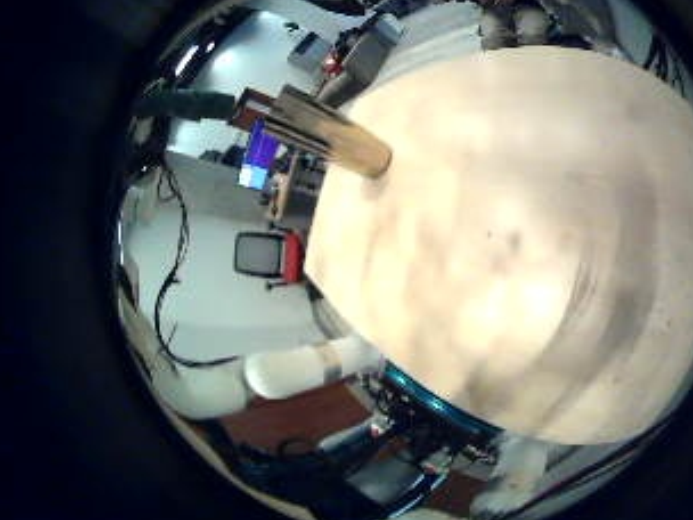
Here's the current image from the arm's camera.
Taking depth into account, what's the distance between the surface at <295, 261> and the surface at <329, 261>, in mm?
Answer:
The distance is about 1057 mm.
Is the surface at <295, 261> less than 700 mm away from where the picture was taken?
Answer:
no
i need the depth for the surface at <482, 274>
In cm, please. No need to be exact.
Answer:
19 cm, roughly.
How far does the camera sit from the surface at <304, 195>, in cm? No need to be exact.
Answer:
Somewhere near 226 cm.
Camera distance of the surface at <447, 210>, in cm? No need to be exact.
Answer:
Approximately 24 cm.
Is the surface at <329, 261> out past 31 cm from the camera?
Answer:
yes
